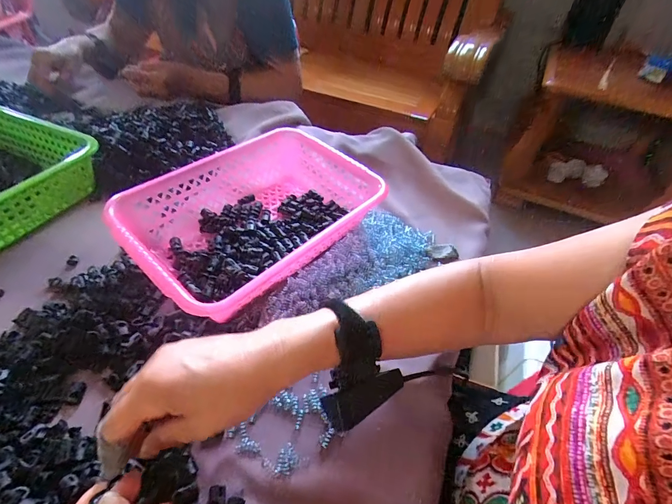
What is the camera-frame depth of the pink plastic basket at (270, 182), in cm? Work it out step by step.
Opposite edges: (145, 275), (331, 146)
Actual span across the view ≈ 29.9 cm
Apparent span = √((331 − 145)² + (275 − 146)²) = 226 px
Focal length ≈ 350 px
Distance = focal length × actual span ÷ apparent span = 350 × 29.9 ÷ 226 = 46.3 cm
